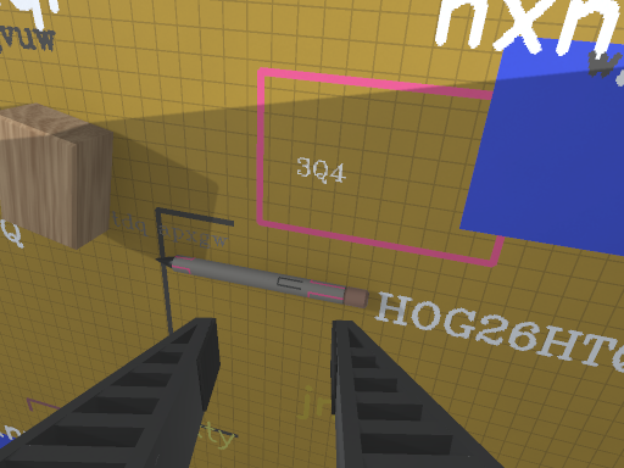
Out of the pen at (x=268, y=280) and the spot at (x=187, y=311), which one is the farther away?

The spot at (x=187, y=311), it's more distant.

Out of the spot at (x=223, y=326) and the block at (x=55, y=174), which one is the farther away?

The spot at (x=223, y=326), it's more distant.

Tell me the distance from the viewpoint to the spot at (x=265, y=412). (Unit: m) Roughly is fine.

The spot at (x=265, y=412) sits about 0.22 m away.

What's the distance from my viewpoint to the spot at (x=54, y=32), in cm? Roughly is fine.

About 16 cm.

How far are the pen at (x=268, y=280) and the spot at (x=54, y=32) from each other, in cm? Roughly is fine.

About 12 cm apart.

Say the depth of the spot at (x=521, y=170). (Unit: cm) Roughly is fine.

About 14 cm from the camera.

